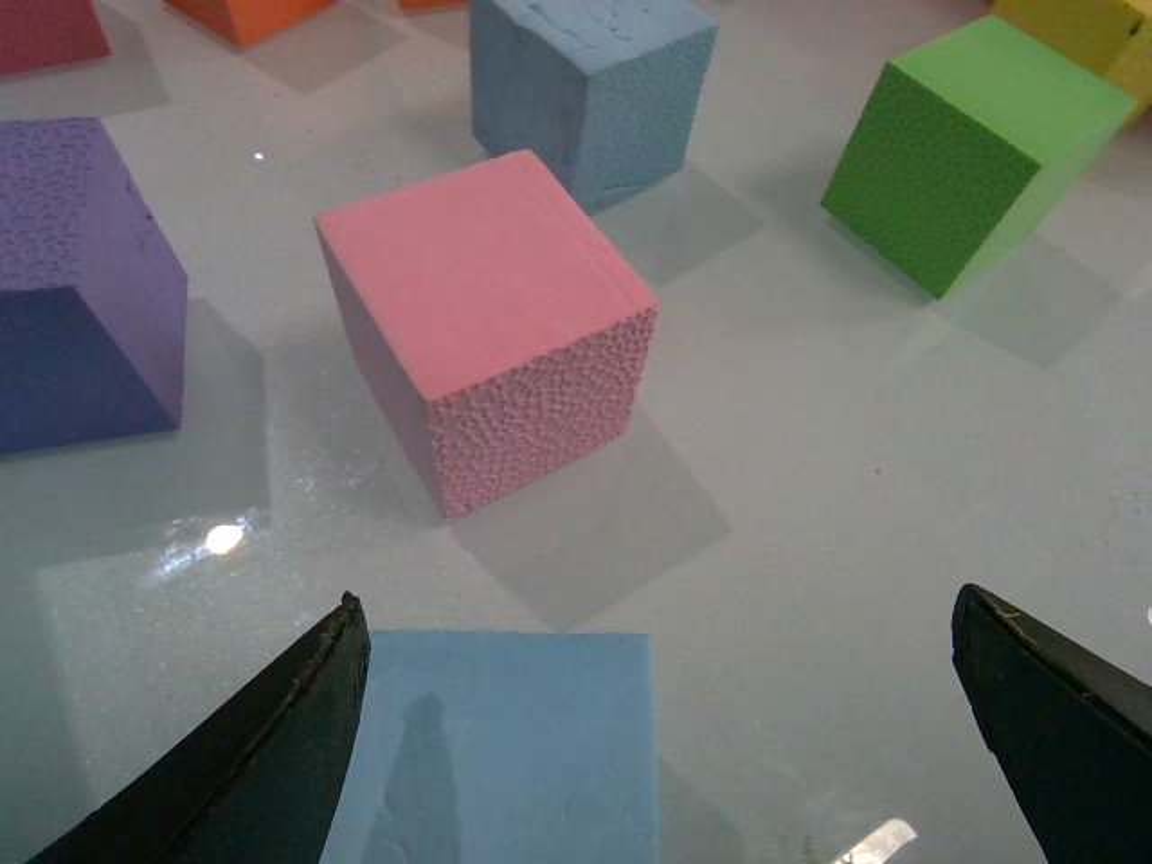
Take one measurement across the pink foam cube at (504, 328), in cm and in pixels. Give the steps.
Actual size ≈ 8.4 cm
Endpoints: (430, 180), (571, 462)
Size in the image = √((571 − 430)² + (462 − 180)²) = 315 px
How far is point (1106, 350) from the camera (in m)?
0.261
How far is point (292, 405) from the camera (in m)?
0.214
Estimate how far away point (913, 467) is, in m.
0.226
